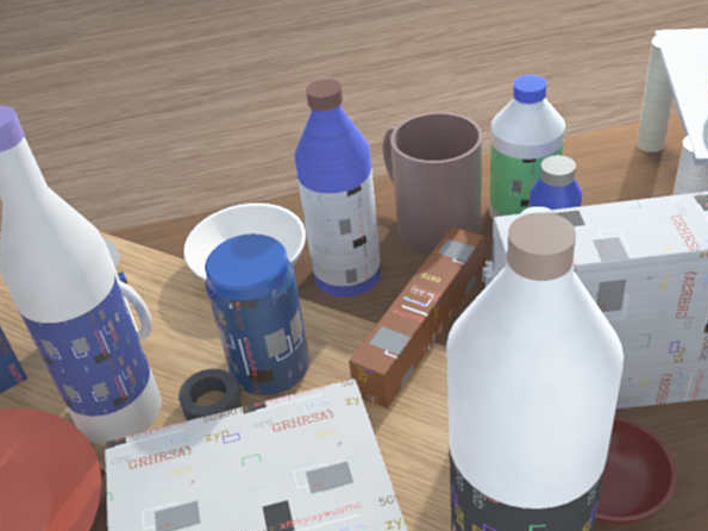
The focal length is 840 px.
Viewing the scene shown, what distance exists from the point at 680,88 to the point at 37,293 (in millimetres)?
603

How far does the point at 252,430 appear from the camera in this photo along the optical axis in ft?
2.069

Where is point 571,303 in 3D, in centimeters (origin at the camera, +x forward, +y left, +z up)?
(39.4, -10.1, -1.7)

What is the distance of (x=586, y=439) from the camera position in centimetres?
42.4

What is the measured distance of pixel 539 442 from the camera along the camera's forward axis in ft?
1.367

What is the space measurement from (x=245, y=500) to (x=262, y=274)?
0.171m

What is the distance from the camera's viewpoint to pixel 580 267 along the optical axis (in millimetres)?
580

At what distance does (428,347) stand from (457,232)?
119 mm

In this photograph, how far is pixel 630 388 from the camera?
0.672m

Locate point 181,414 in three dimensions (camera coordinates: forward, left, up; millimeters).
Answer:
(722, 150, -130)

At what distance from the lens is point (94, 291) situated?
1.991ft

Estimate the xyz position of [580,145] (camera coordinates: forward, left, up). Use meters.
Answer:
(0.966, -0.257, 0.136)

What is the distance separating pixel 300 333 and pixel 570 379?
1.118ft

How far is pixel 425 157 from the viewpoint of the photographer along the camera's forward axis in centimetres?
86.8

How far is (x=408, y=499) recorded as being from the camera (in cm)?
64.2

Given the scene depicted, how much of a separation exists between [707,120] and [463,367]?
0.461 meters

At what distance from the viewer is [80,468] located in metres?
0.671
